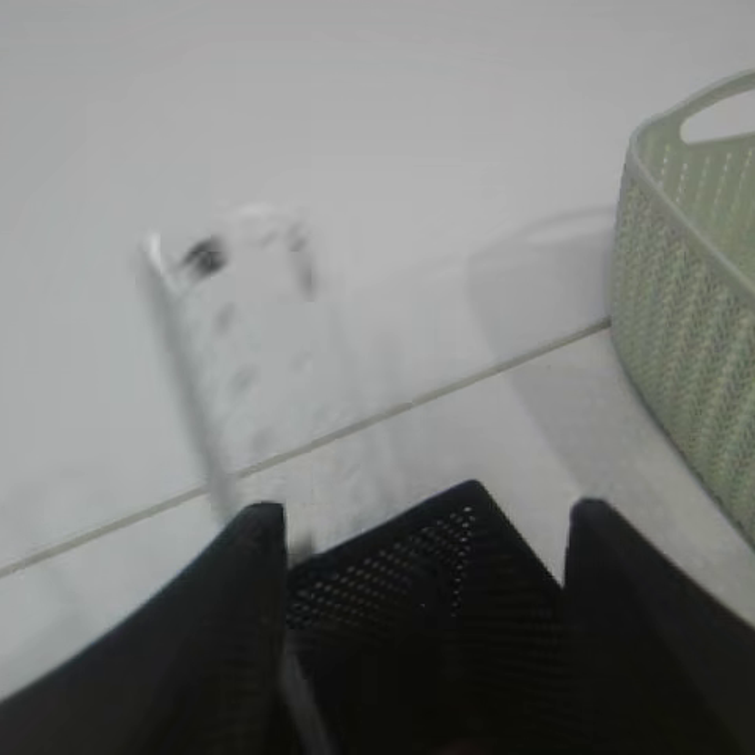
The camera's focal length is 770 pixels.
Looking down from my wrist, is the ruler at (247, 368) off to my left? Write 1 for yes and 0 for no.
1

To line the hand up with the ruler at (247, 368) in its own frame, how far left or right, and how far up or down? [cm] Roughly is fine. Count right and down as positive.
[-7, 5]

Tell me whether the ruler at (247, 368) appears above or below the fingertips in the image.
above

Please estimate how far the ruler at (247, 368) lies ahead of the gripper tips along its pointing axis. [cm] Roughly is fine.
19

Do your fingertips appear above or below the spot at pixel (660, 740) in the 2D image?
above

